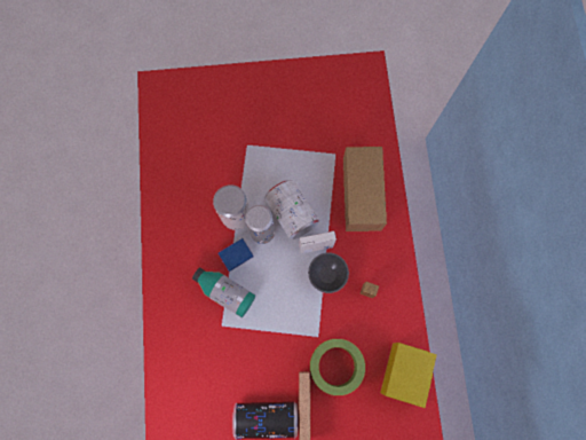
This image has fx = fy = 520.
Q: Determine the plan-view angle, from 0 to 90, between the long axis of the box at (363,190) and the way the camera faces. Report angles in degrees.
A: 0
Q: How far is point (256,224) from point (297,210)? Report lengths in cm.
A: 11
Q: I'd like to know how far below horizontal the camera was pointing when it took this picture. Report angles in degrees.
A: 76
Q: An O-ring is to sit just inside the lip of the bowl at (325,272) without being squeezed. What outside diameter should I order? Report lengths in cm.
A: 8
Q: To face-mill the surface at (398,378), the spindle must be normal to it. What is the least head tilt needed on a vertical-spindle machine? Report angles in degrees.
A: 0
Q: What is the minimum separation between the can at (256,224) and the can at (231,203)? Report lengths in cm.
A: 1
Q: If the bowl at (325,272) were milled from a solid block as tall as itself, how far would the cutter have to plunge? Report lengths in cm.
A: 3
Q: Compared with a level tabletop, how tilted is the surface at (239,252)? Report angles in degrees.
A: 0
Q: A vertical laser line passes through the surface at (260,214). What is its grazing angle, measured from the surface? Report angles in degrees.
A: 89
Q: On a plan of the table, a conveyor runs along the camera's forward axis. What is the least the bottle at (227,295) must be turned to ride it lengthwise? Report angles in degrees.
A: 58
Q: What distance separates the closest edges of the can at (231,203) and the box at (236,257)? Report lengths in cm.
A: 2
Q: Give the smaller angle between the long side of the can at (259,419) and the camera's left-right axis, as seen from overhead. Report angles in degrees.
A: 1
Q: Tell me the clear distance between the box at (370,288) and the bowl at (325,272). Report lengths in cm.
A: 4
